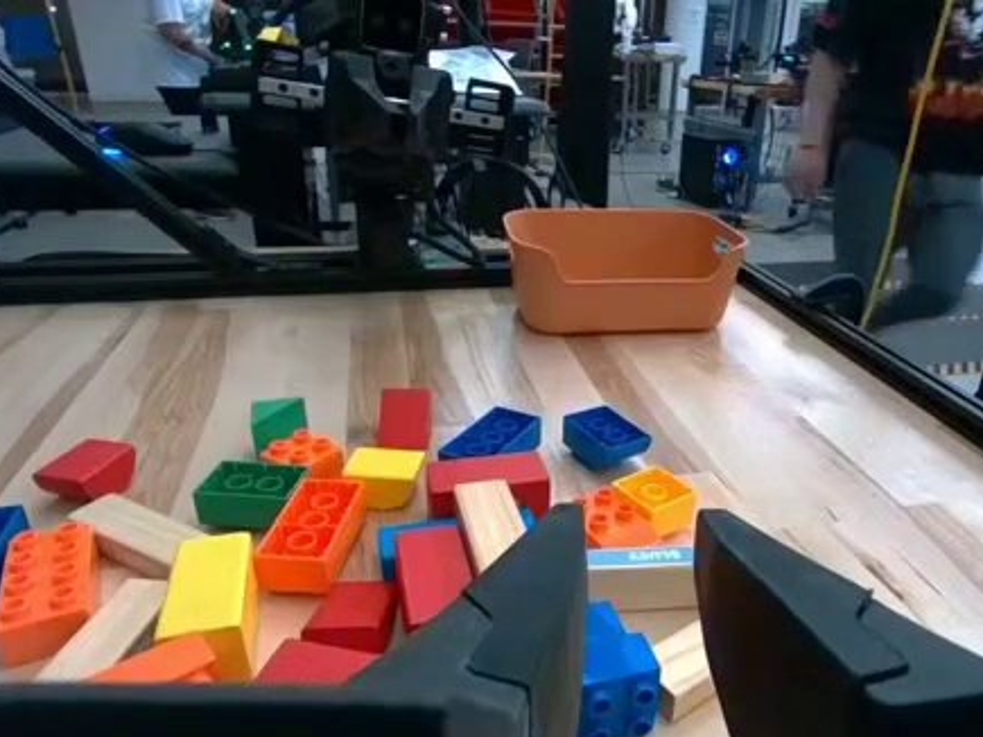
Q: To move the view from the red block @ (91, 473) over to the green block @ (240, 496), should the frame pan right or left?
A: right
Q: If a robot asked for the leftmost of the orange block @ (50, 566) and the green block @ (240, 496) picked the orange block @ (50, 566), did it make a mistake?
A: no
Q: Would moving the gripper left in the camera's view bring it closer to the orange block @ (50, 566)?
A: yes
